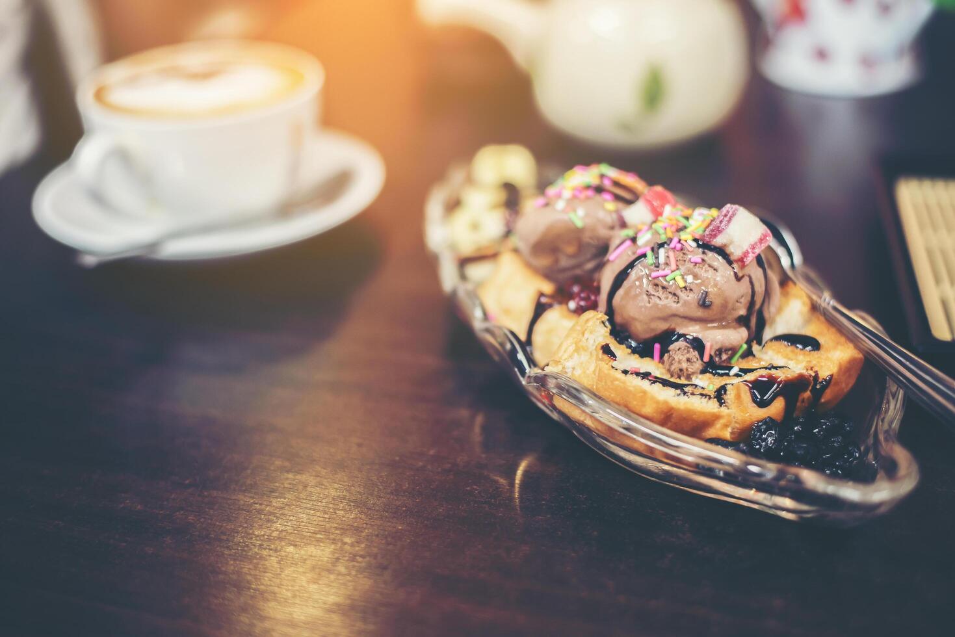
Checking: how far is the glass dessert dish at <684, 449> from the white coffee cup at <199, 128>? About 239 millimeters.
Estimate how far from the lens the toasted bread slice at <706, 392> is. About 286 millimeters.
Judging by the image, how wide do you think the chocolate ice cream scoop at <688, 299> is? About 56 millimeters.
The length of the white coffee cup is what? About 111 millimeters.
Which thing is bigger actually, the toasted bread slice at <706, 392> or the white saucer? The white saucer.
